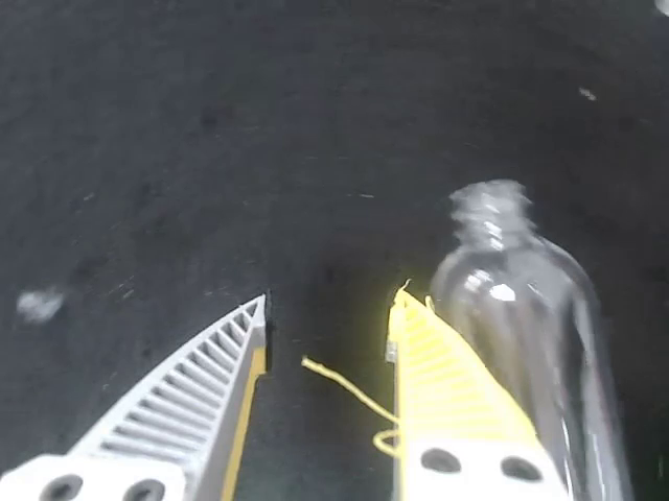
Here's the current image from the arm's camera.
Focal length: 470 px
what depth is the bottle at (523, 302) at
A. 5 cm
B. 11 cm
B

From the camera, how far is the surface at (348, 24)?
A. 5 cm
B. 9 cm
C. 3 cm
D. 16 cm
D

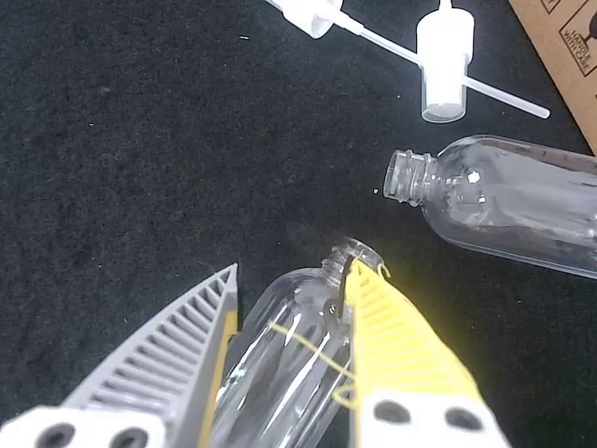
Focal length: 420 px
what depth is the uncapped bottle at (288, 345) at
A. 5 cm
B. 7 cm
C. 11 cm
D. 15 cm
D

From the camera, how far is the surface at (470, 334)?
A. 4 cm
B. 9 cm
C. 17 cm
C

